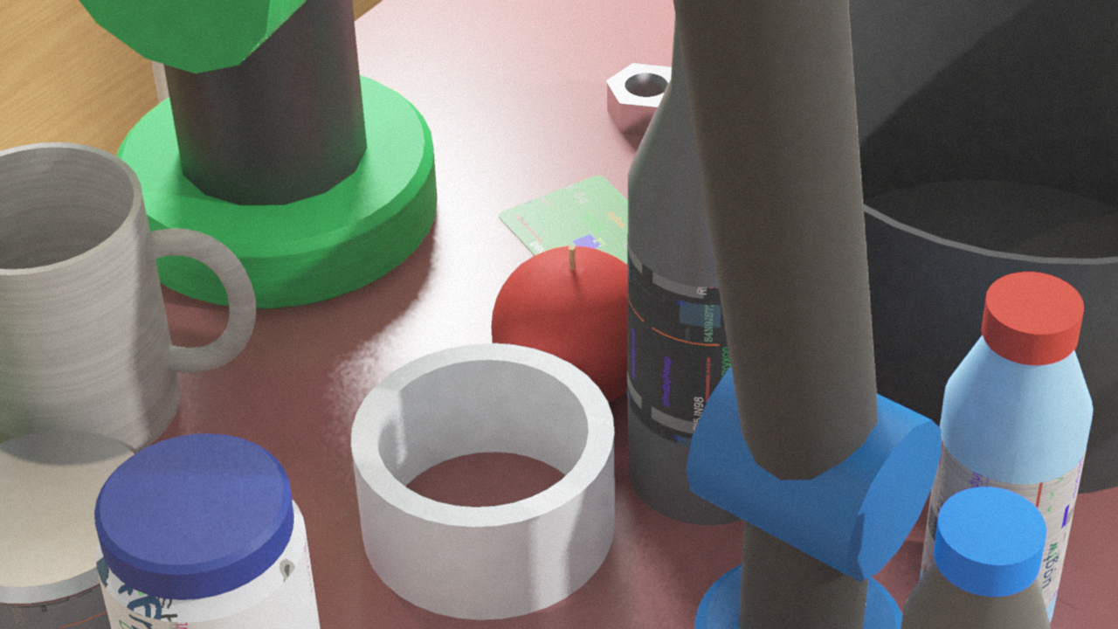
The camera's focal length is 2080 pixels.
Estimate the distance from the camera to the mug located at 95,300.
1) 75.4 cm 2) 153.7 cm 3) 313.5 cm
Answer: 1) 75.4 cm
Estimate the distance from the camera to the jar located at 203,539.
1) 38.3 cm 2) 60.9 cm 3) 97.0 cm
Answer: 2) 60.9 cm
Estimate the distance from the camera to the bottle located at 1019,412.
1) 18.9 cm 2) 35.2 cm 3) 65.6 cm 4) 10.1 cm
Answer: 3) 65.6 cm
